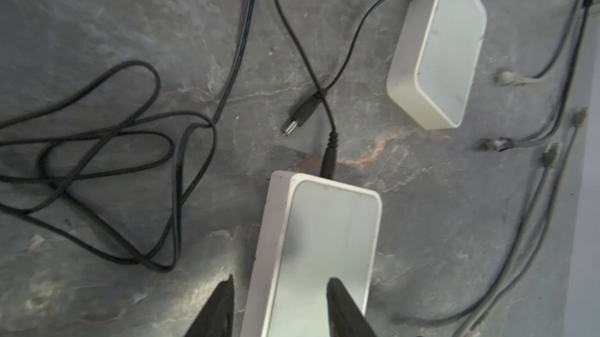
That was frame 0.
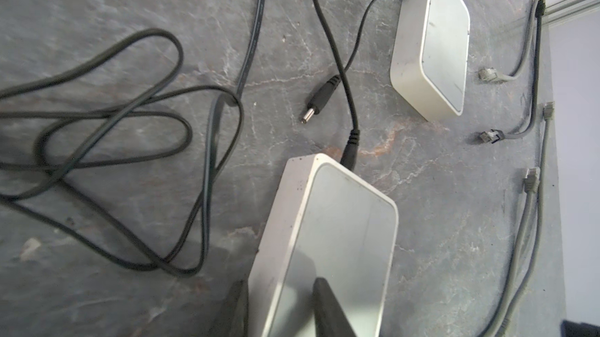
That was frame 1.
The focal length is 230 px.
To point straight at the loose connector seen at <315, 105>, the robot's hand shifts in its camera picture up.
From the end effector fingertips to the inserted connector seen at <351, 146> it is 8.6 centimeters.
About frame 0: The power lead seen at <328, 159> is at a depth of 13.9 centimeters.
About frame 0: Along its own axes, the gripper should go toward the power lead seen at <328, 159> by 3.4 centimeters to the right and 2.7 centimeters up.
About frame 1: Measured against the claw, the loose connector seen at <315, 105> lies right.
